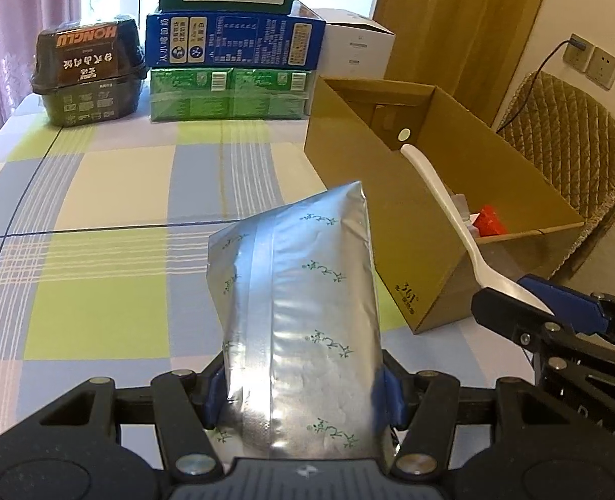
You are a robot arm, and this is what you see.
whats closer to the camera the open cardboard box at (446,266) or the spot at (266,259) I'd say the spot at (266,259).
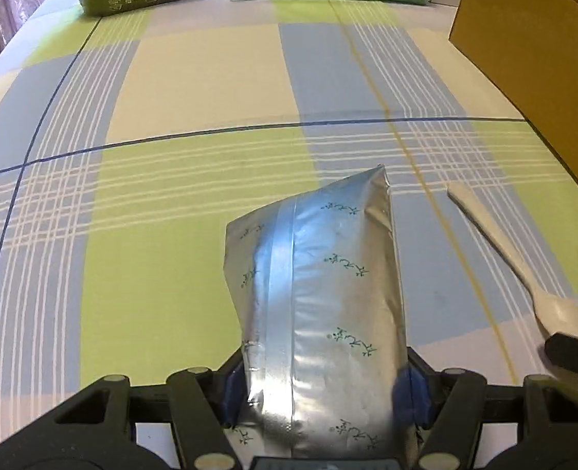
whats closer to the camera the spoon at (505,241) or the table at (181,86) I'd say the spoon.
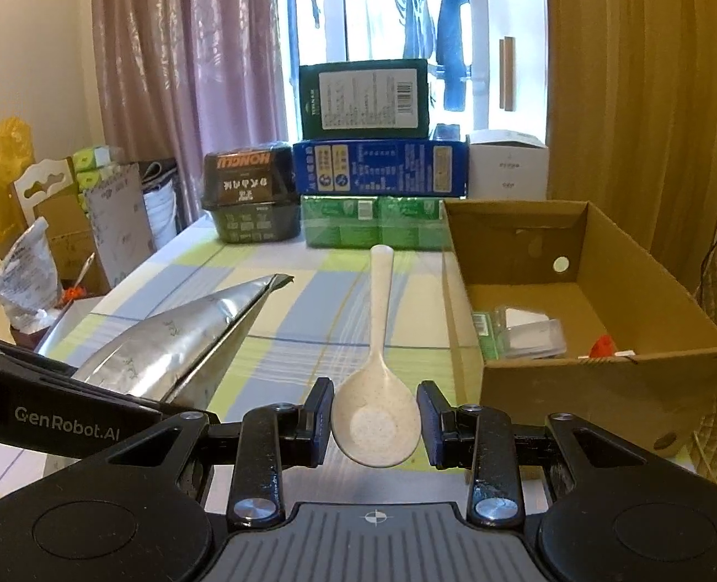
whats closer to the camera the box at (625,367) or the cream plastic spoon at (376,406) I'd say the cream plastic spoon.
